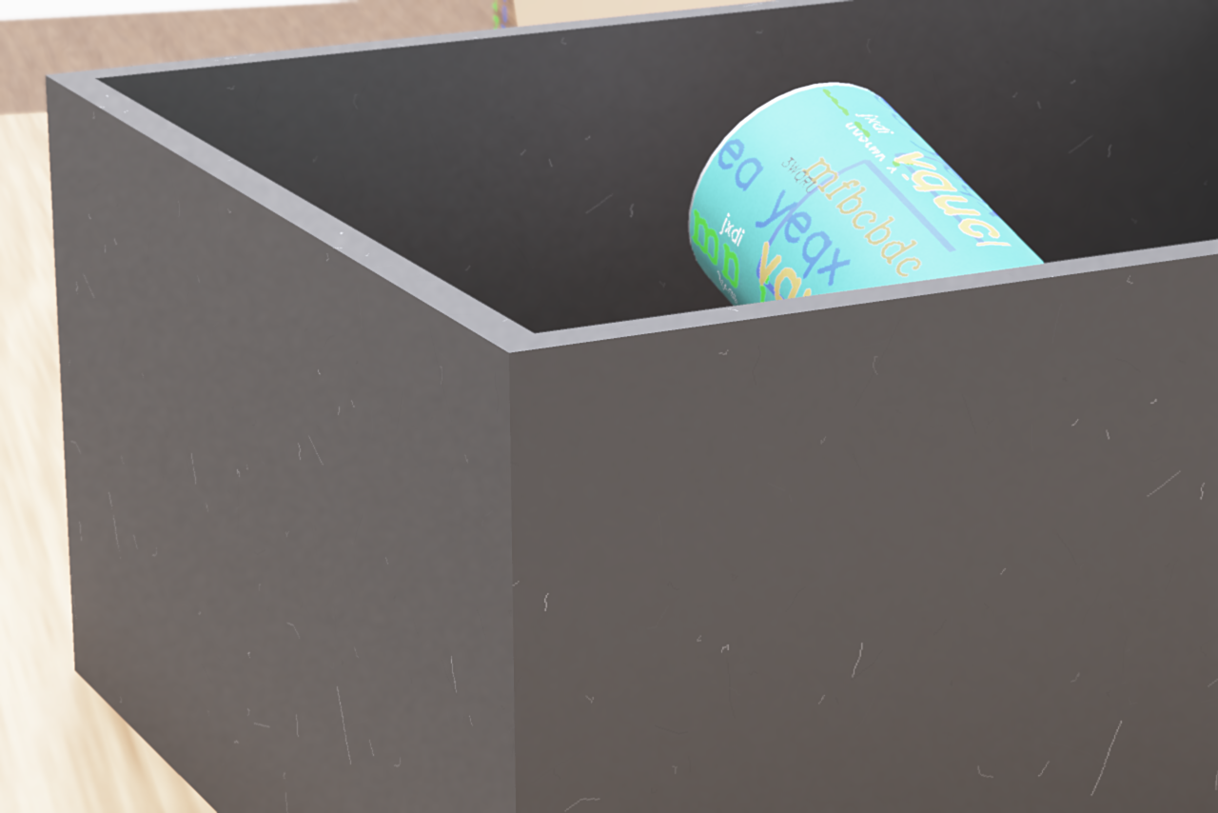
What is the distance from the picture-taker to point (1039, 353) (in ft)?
2.794

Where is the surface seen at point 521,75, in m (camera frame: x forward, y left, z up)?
(1.104, 0.024, 0.093)

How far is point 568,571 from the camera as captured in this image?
814 millimetres

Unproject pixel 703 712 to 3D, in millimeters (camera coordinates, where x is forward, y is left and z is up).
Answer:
(838, -20, -65)

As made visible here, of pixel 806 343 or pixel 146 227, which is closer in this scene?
pixel 806 343

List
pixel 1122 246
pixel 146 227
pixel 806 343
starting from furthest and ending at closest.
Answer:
pixel 1122 246, pixel 146 227, pixel 806 343

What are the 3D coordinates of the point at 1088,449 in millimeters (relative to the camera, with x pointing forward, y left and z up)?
(864, -105, -9)

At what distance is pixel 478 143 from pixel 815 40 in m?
0.109

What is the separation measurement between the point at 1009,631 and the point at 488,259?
11.42 inches

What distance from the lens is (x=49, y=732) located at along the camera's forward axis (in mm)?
1058

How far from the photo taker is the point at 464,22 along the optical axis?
18.145 ft

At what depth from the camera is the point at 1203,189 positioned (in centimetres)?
121.6

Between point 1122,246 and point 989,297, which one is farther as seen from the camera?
point 1122,246

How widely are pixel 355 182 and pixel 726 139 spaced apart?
11.9 cm

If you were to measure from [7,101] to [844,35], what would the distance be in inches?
158.03

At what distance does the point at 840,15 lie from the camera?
114.4cm

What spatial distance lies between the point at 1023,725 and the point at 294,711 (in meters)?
0.179

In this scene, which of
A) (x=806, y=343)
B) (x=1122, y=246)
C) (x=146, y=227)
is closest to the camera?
(x=806, y=343)

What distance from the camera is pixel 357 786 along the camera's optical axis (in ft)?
2.980

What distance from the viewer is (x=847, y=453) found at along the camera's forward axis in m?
0.837

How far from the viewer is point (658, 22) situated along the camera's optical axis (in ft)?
3.668

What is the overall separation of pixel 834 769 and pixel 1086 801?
68 mm
